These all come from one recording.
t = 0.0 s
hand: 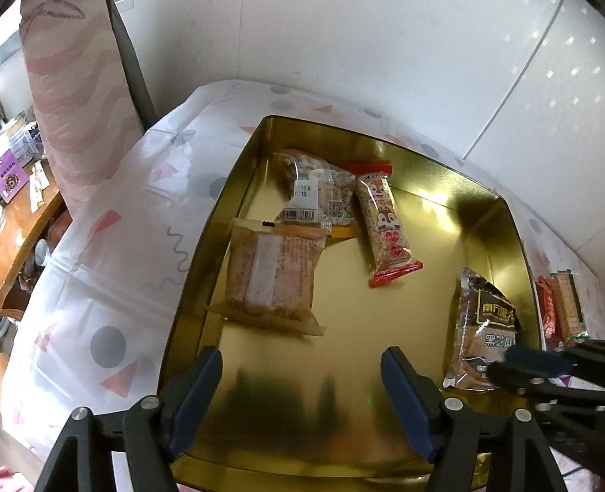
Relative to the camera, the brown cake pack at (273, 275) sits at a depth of 167 mm.
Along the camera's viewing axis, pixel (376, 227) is 212 mm out.
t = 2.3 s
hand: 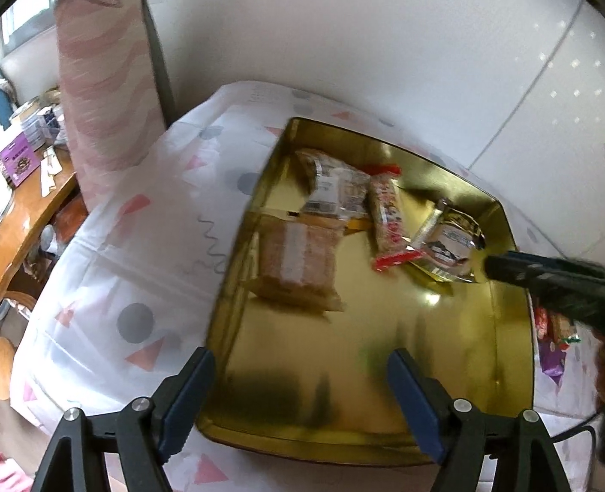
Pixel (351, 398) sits 168 mm from the camera.
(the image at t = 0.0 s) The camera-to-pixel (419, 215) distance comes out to 257 mm.
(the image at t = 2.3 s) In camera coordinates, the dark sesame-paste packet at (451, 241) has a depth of 234 mm.
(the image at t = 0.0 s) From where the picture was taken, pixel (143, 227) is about 198 mm away.
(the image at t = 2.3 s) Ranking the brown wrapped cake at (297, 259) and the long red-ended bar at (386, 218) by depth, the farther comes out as the long red-ended bar.
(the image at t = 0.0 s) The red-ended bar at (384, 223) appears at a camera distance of 210 mm.
